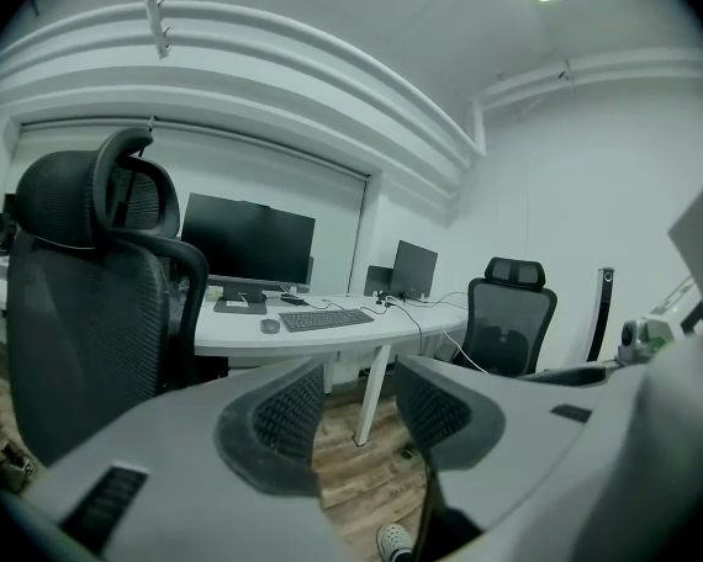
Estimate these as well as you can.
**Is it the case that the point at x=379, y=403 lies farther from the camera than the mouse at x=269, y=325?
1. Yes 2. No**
1. Yes

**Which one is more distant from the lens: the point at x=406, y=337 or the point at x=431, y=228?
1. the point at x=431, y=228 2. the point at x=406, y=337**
1. the point at x=431, y=228

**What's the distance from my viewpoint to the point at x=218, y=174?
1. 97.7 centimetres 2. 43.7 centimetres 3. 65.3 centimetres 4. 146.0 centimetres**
1. 97.7 centimetres

